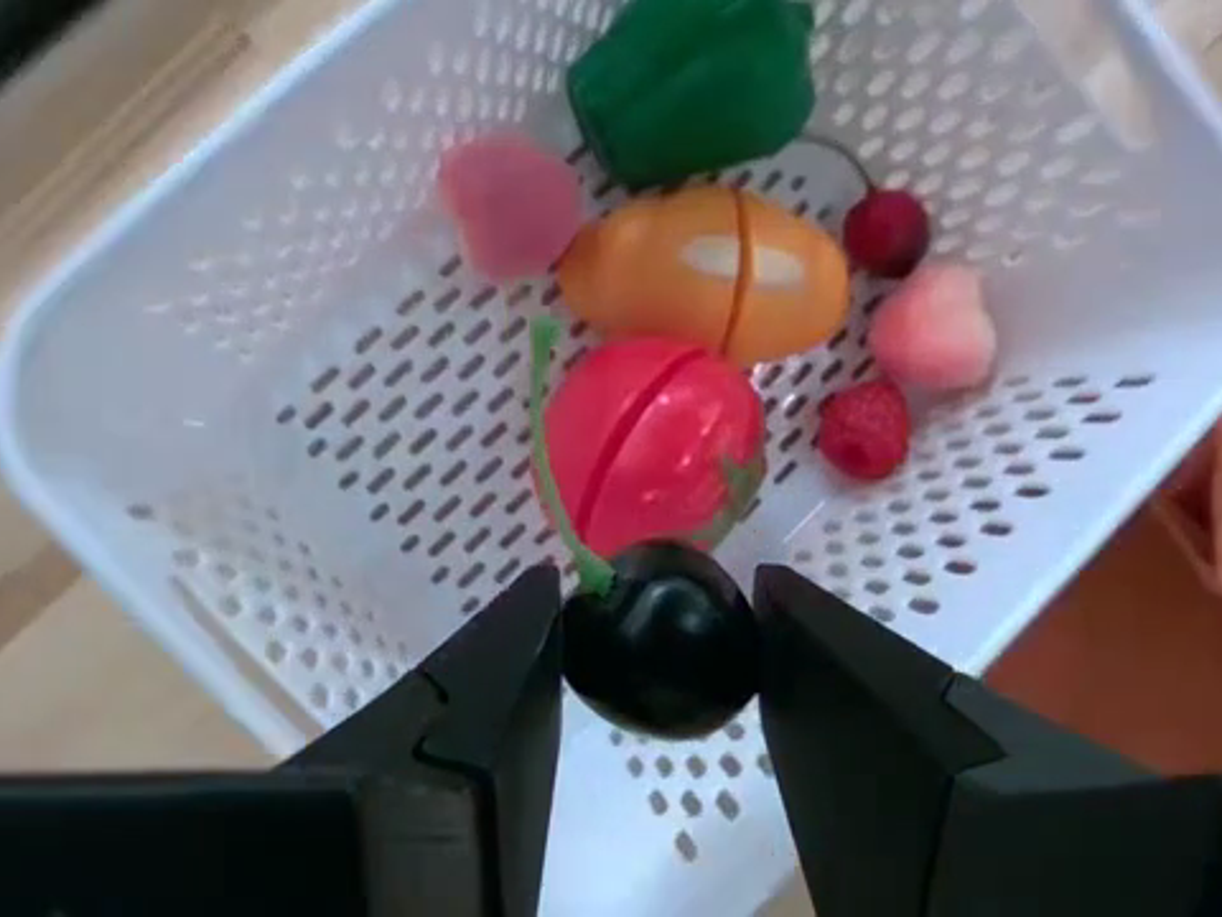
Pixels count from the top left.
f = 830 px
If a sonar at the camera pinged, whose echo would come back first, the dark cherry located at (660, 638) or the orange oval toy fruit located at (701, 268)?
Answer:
the dark cherry
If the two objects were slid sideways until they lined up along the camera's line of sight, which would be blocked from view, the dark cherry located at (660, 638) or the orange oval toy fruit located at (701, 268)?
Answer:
the orange oval toy fruit
